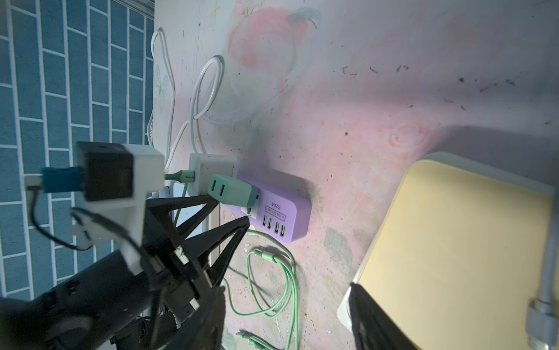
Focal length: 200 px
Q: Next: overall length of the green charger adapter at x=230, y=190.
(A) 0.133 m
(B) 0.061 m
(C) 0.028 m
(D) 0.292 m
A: B
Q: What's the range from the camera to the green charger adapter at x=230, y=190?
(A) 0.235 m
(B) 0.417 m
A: A
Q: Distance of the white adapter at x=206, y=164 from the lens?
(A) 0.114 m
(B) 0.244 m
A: B
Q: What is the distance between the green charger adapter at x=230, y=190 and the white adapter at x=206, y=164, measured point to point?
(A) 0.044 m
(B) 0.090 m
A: A
